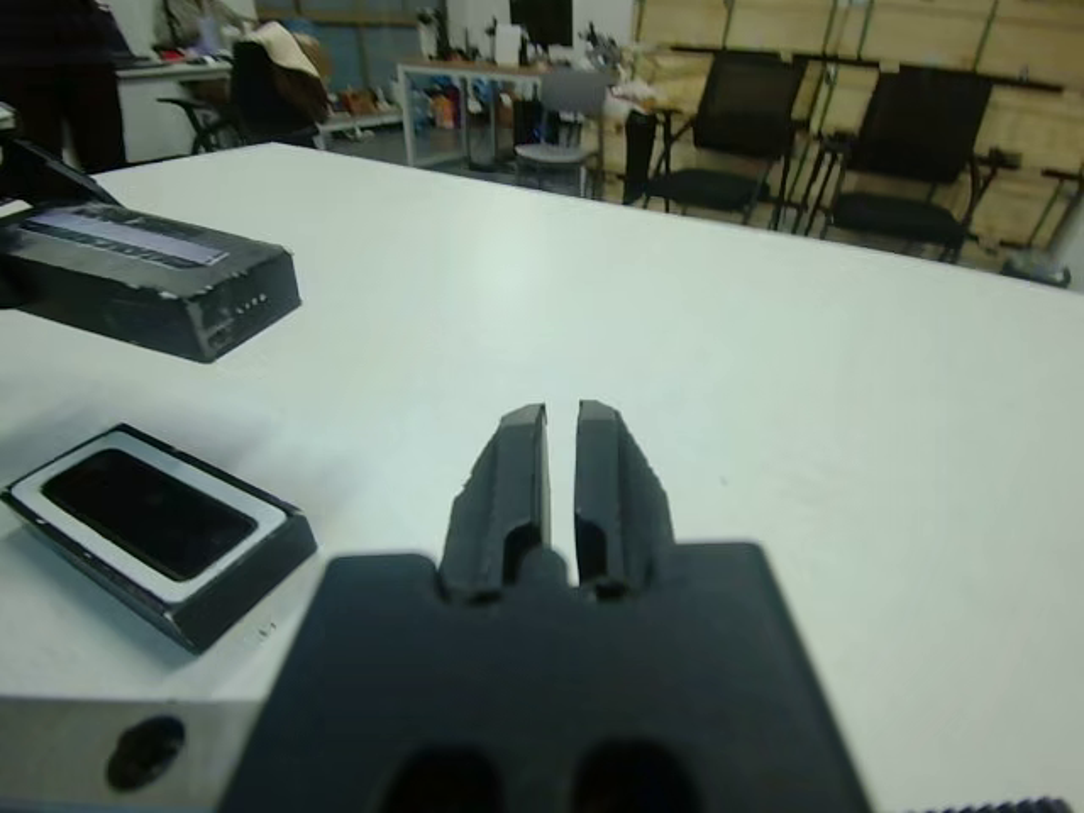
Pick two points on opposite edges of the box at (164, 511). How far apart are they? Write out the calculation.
Actual span ≈ 5.2 cm
Edge pixels: (107, 589), (201, 463)
Apparent span = √((201 - 107)² + (589 - 463)²) = 157 px
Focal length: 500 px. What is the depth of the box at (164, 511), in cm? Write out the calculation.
Distance = focal length × actual span / apparent span = 500 × 5.2 / 157 = 16.6 cm
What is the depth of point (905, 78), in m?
2.024
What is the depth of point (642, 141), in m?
2.349
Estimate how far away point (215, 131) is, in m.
2.199
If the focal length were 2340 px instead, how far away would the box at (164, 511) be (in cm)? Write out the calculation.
Distance = focal length × actual span / apparent span = 2340 × 5.2 / 157 = 77.5 cm
